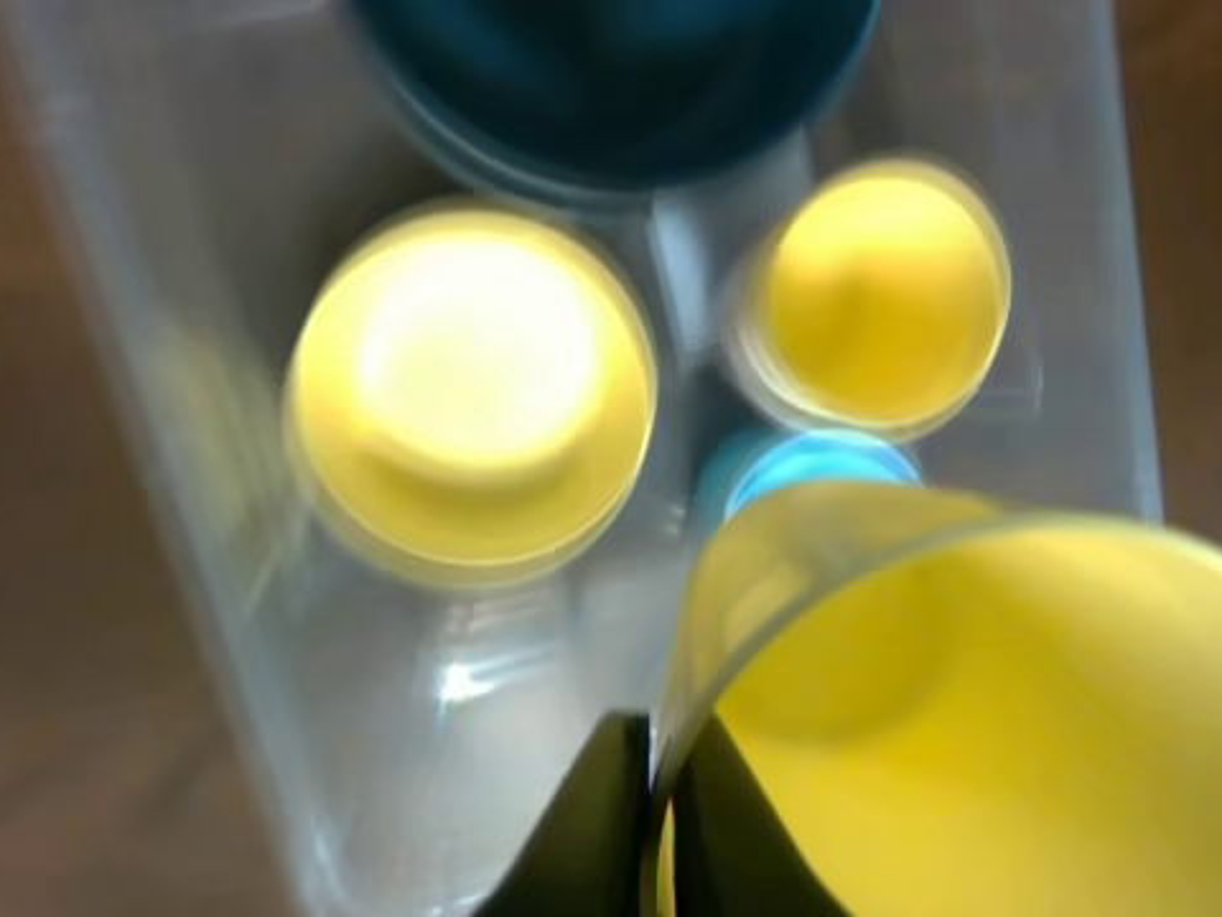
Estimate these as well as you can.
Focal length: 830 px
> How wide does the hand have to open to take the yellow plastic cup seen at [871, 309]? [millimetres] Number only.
88
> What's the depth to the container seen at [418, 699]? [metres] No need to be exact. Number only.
0.37
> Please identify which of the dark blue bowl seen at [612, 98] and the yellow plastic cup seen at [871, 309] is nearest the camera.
yellow plastic cup
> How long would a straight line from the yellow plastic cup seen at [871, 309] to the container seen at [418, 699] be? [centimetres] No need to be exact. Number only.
25
